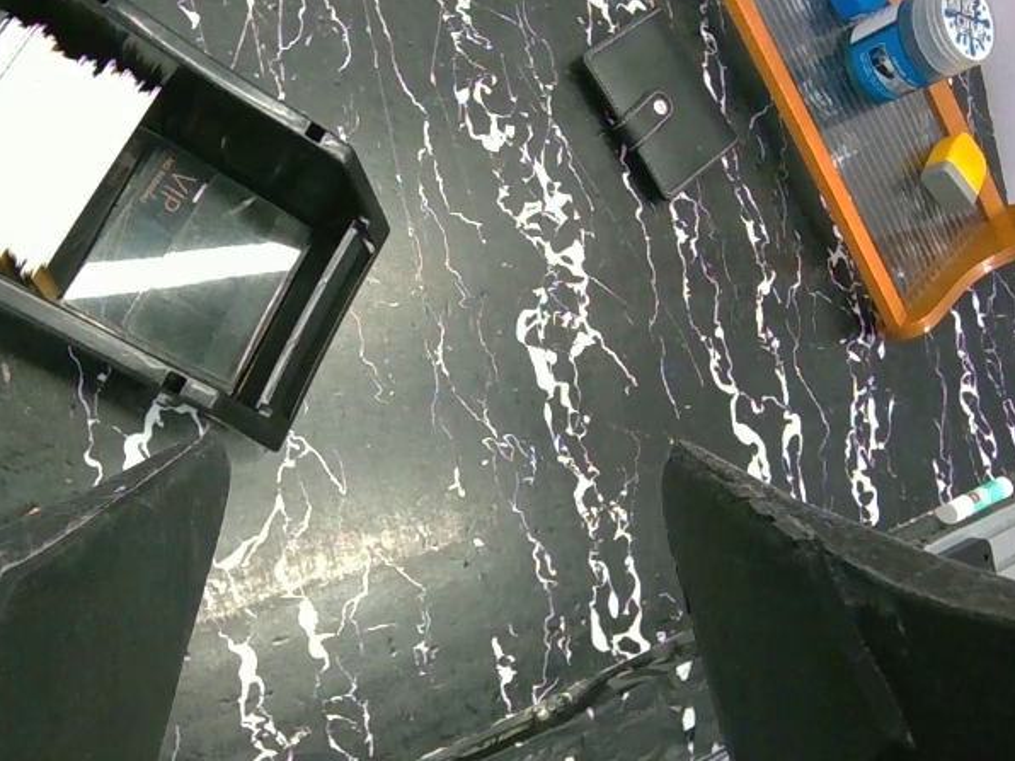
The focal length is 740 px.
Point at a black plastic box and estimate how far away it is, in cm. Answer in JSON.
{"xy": [290, 191], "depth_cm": 33.9}
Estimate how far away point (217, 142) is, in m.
0.32
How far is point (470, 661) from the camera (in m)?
0.39
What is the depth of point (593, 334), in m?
0.44
